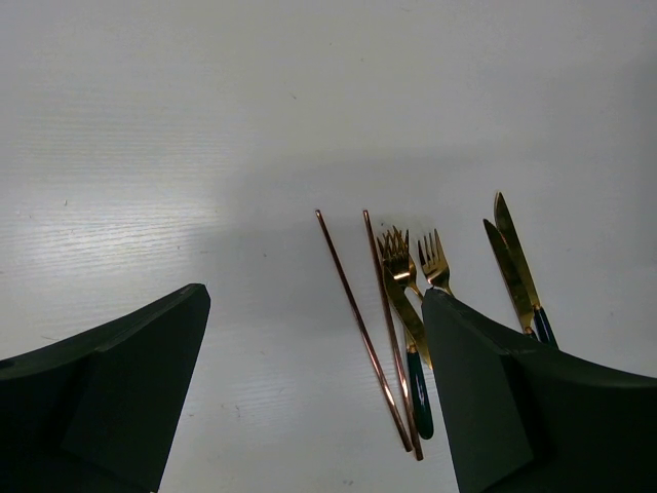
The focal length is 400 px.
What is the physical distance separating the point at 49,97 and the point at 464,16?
32.9 cm

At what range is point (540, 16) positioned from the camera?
0.356 meters

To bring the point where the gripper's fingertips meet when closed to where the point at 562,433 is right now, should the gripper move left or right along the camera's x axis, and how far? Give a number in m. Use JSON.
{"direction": "right", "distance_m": 0.042}

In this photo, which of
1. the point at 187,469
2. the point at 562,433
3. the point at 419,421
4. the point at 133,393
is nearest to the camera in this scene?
the point at 562,433

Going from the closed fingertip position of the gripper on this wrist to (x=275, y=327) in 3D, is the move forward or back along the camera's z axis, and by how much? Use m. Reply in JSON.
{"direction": "forward", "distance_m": 0.175}

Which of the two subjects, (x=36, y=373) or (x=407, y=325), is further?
(x=407, y=325)

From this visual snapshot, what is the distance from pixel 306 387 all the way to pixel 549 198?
0.279 meters

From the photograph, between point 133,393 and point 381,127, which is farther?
point 381,127

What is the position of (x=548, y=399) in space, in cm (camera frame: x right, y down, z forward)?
(3.6, 2.4, 6.6)

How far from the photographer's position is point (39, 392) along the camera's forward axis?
0.065 m

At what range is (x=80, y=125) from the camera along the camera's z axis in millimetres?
283

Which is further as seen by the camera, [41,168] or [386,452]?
[386,452]

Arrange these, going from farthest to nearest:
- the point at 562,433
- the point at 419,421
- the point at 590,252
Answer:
the point at 590,252 → the point at 419,421 → the point at 562,433

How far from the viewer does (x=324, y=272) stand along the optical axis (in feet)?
1.084

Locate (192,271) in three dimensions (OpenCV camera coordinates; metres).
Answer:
(-0.104, 0.016, 0.307)

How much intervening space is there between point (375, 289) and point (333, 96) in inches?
6.34

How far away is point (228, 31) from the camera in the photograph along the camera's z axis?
0.300m

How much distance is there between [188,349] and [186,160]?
204 millimetres

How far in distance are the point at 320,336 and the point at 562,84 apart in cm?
31.6

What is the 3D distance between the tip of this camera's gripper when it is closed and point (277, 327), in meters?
0.185

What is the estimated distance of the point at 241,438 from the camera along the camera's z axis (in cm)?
32.6

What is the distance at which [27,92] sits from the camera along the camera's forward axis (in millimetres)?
274

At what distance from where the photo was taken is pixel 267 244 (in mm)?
318

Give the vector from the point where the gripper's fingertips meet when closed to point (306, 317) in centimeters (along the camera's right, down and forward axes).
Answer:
(-1.2, 3.9, 18.0)

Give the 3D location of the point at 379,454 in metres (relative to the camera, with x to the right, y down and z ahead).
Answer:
(0.045, 0.180, 0.354)

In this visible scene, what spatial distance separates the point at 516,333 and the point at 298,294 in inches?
9.49

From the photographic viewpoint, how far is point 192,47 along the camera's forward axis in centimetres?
29.5
